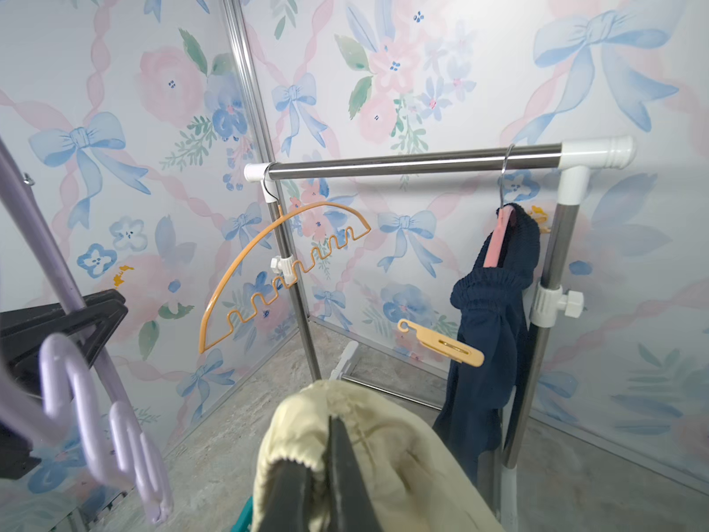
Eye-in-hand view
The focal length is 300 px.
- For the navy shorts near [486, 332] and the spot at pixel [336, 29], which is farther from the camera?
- the spot at pixel [336, 29]
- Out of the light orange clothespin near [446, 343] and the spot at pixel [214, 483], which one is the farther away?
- the spot at pixel [214, 483]
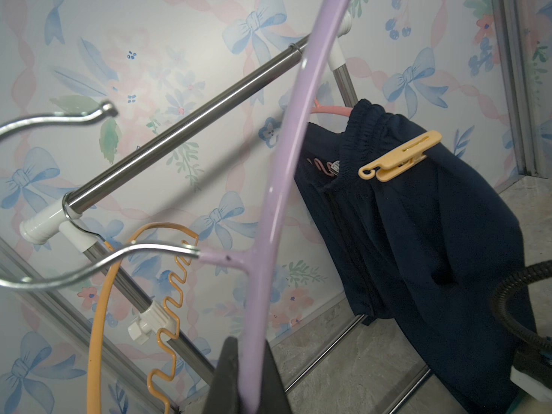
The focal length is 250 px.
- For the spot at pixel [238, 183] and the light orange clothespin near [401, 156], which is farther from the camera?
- the spot at pixel [238, 183]
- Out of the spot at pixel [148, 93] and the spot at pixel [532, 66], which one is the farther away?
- the spot at pixel [532, 66]
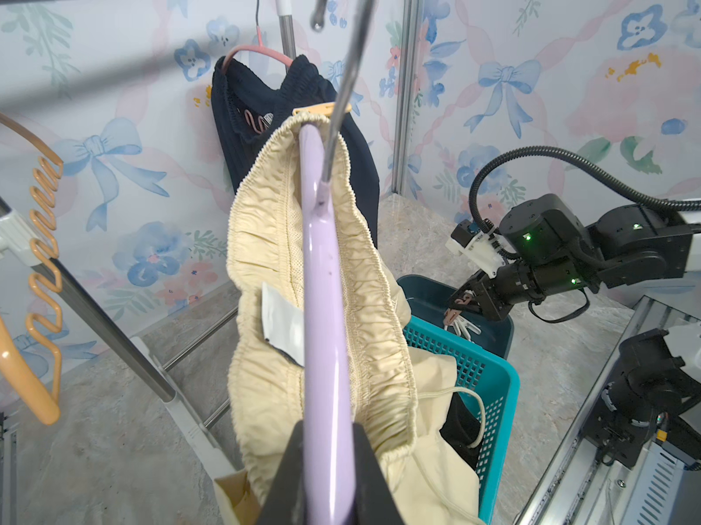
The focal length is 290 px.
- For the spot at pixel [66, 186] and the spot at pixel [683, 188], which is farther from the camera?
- the spot at pixel [683, 188]
